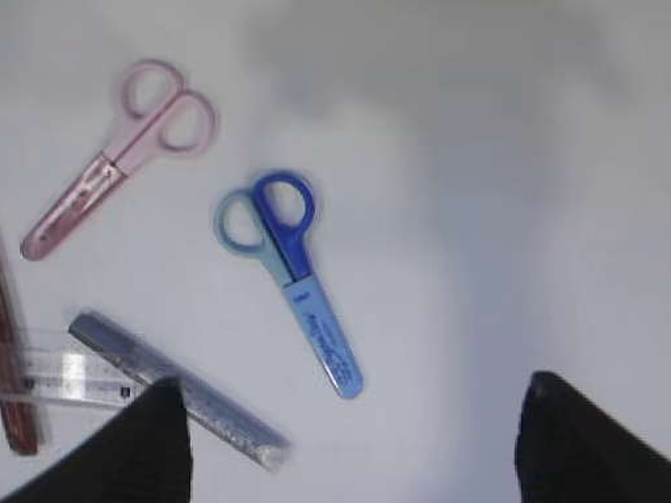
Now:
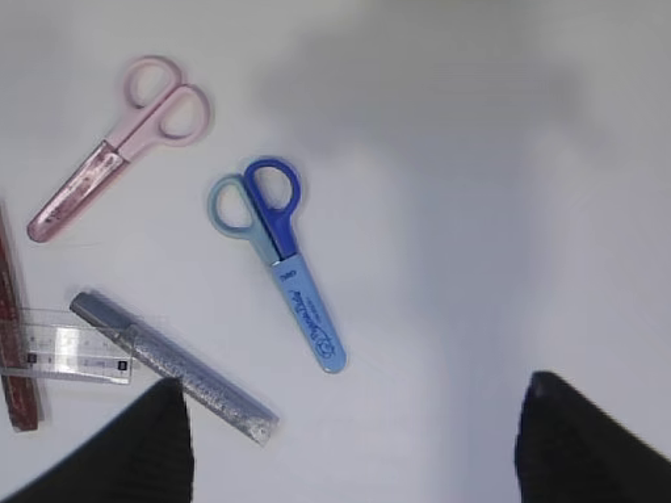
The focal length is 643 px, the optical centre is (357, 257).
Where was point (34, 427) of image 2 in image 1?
[34, 452]
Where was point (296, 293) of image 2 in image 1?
[310, 316]
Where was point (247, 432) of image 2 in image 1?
[258, 460]
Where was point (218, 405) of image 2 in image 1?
[227, 432]
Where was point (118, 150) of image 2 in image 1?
[116, 163]
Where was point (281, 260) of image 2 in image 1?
[294, 281]
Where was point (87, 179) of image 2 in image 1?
[83, 194]
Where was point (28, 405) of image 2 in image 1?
[26, 429]
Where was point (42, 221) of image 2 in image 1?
[37, 238]
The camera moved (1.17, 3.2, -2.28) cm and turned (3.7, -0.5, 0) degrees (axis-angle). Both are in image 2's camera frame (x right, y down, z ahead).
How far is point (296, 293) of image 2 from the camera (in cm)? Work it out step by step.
Same point in image 1: (310, 316)
Lens distortion: small
With the camera's turn undone = (310, 316) rotated by (-3.7, 0.5, 0) degrees = (315, 358)
Disparity in y = 358 - 293 = 65 px
Pixels from centre = 358 - 257 = 101 px
Depth = (focal length · move down - pixels from centre · move ahead) / disparity = (643 · 3.2 - 101 · (-2.28)) / 65 = (2057.6 - (-230.28)) / 65 = 2287.88 / 65 = 35.2 cm
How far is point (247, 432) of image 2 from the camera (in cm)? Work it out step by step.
Same point in image 1: (258, 460)
Lens distortion: small
With the camera's turn undone = (258, 460) rotated by (-3.7, 0.5, 0) degrees = (262, 506)
Disparity in y = 506 - 432 = 74 px
Pixels from centre = 506 - 257 = 249 px
Depth = (focal length · move down - pixels from centre · move ahead) / disparity = (643 · 3.2 - 249 · (-2.28)) / 74 = (2057.6 - (-567.72)) / 74 = 2625.32 / 74 = 35.5 cm
